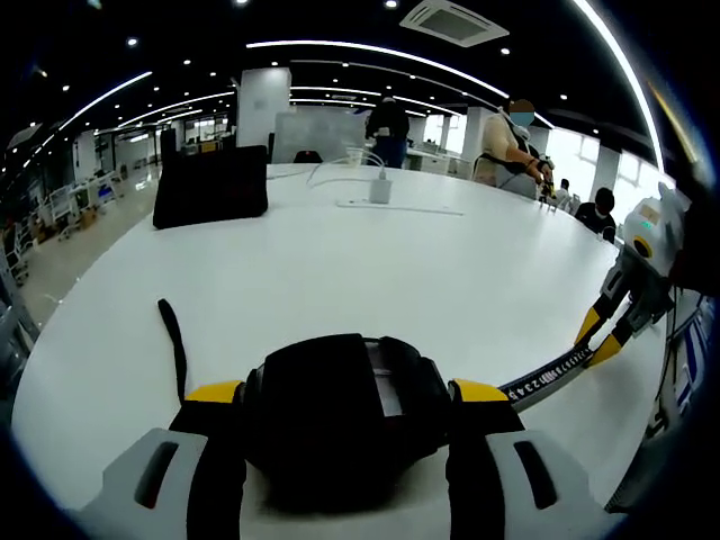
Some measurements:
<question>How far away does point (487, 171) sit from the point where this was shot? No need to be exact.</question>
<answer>About 124 cm</answer>
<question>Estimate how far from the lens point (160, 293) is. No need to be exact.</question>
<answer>About 20 cm</answer>
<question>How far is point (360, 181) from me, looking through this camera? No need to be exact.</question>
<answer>About 69 cm</answer>
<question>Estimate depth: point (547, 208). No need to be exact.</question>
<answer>About 103 cm</answer>
